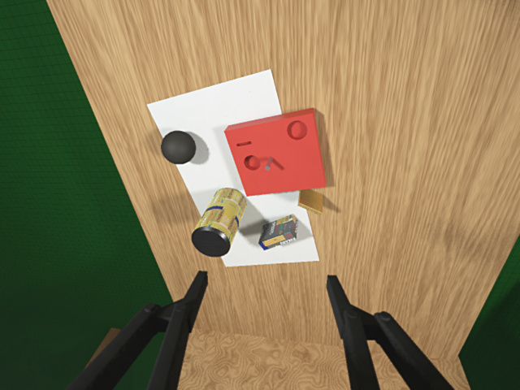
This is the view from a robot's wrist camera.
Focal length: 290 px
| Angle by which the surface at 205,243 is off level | 0° |
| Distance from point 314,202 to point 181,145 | 24 centimetres |
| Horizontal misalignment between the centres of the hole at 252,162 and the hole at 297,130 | 9 centimetres |
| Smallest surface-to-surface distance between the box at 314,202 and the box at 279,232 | 6 centimetres |
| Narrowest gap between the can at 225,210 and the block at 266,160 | 2 centimetres |
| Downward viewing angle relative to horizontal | 54° |
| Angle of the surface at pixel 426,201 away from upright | 90° |
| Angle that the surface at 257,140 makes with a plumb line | 90° |
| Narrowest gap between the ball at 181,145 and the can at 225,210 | 8 centimetres |
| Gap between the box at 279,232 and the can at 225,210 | 5 centimetres |
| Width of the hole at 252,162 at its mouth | 3 centimetres |
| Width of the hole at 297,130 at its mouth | 3 centimetres |
